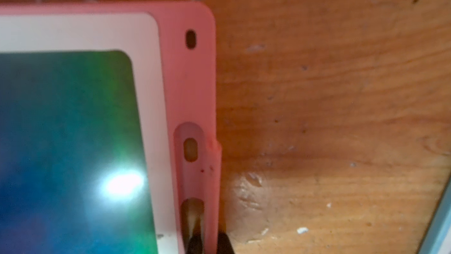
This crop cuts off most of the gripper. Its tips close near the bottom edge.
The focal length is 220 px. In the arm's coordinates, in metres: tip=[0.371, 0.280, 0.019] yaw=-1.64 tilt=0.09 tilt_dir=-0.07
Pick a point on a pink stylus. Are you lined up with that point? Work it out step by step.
Pink stylus: pixel (212, 199)
Spot straight below the gripper: (211, 247)
Gap right in the picture ≈ 0.000 m
Gap up in the picture ≈ 0.027 m
Picture right, in the arm's axes = (cos(yaw), sin(yaw)) = (cos(-1.64), sin(-1.64)) = (-0.069, -0.998)
Picture up, in the arm's axes = (-sin(yaw), cos(yaw)) = (0.998, -0.069)
Move = gap right · picture right + gap up · picture up = 0.000 · (-0.069, -0.998) + 0.027 · (0.998, -0.069) = (0.027, -0.002) m
New position = tip + move = (0.371, 0.280) + (0.027, -0.002) = (0.398, 0.278) m
Length of the move = √(0.027² + (-0.002)²) = 0.027 m
Lined up (within 0.02 m)? 0.027 ≥ 0.02, so no
